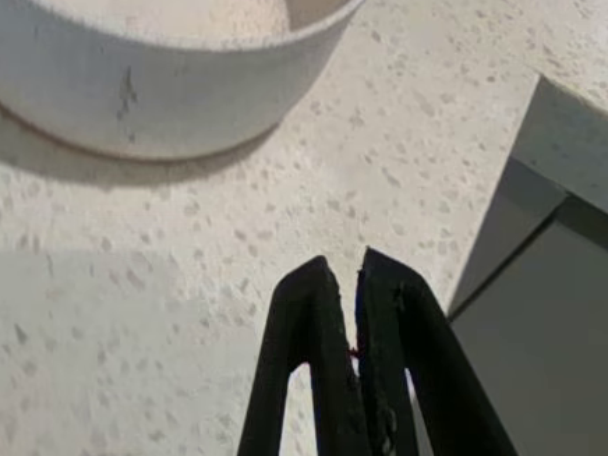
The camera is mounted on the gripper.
So how far away from us is pixel [42, 296] in this picture?
A: 14.4 centimetres
B: 20.6 centimetres
Answer: B: 20.6 centimetres
Depth to pixel [92, 398], please.
A: 42.0 centimetres
B: 19.6 centimetres
Answer: B: 19.6 centimetres
how far away is pixel [532, 6] from the camera in this shot
A: 31.1 centimetres
B: 19.6 centimetres
Answer: A: 31.1 centimetres
Looking from the camera, how much further away is pixel [451, 221] than pixel [29, 308]?
A: 4.9 centimetres
B: 2.9 centimetres
Answer: A: 4.9 centimetres
how far is pixel [42, 296] from pixel [74, 71] in real life
A: 5.1 centimetres
B: 2.8 centimetres
Answer: A: 5.1 centimetres
Could you estimate how far pixel [16, 289] is from the camera?
A: 20.5 centimetres
B: 40.0 centimetres
Answer: A: 20.5 centimetres
